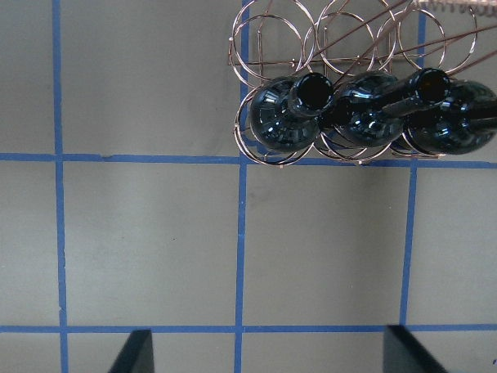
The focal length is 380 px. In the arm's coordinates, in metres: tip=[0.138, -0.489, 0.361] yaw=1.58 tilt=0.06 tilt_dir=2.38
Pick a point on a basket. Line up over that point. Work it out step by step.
Basket: pixel (256, 62)
Going straight down, the gripper lands at: (236, 224)
Gap right in the picture ≈ 0.028 m
Gap up in the picture ≈ 0.217 m
Picture right, in the arm's axes = (cos(yaw), sin(yaw)) = (cos(1.58), sin(1.58)) = (-0.009, 1.000)
Picture up, in the arm's axes = (-sin(yaw), cos(yaw)) = (-1.000, -0.009)
Move = gap right * picture right + gap up * picture up = 0.028 * (-0.009, 1.000) + 0.217 * (-1.000, -0.009) = (-0.217, 0.026) m
Goal = tip + move = (0.138, -0.489) + (-0.217, 0.026) = (-0.079, -0.463) m
Length of the move = sqrt((-0.217)^2 + 0.026^2) = 0.219 m
Lined up before moving (within 0.02 m)? 0.219 >= 0.02, so no
